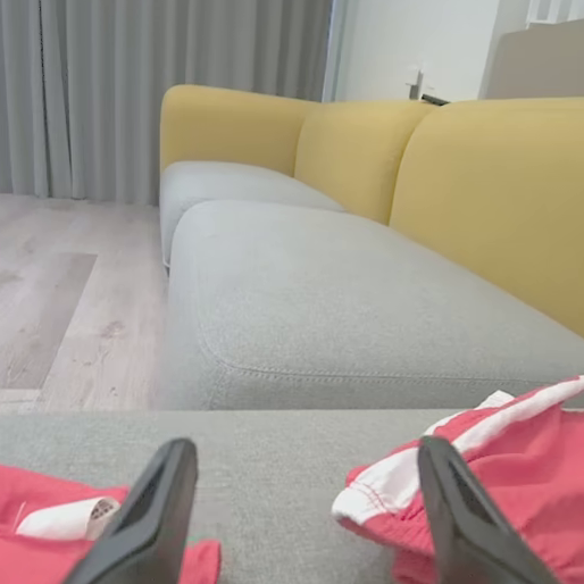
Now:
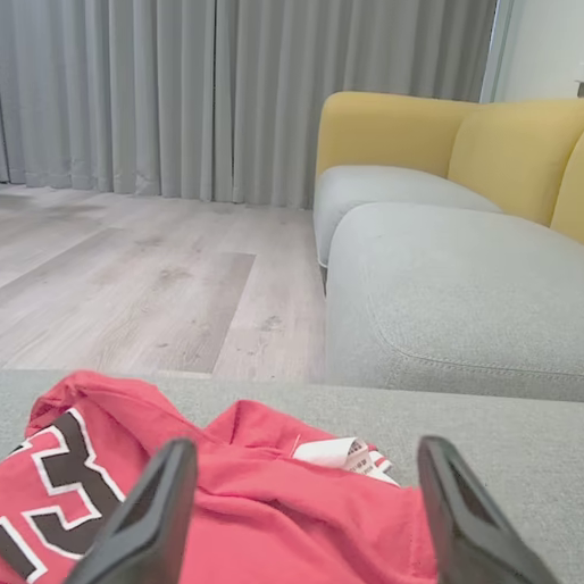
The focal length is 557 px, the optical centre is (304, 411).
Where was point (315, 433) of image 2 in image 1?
[60, 492]
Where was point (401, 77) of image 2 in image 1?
[244, 72]
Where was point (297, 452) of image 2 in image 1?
[22, 526]
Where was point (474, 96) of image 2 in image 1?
[316, 93]
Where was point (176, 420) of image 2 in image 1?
out of view
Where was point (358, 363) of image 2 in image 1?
[182, 376]
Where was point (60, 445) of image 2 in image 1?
out of view
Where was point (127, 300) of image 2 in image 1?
out of view
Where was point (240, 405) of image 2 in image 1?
out of view
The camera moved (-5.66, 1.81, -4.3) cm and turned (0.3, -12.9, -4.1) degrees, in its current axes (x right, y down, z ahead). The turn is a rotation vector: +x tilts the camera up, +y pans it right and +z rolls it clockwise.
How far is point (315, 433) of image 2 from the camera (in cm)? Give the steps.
Match in image 1: (60, 492)
Lens distortion: small
Corrected for the turn = (60, 492) rotated by (-0.3, 12.9, 4.1) degrees = (193, 477)
Shift in x = 193 - 315 = -122 px
Pixels from centre = 193 - 304 = -111 px
Depth = (focal length × move right - pixels from centre × move ahead) / shift = (557 × (-5.66) - (-111) × (-4.3)) / (-122) = (-3152.62 - 477.3) / (-122) = -3629.92 / (-122) = 29.8 cm
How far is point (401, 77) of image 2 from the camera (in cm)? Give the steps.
Match in image 1: (244, 72)
Lens distortion: small
Corrected for the turn = (244, 72) rotated by (-0.3, 12.9, 4.1) degrees = (394, 75)
Shift in x = 394 - 401 = -7 px, too small to triangulate
Depth ≈ 317.0 cm
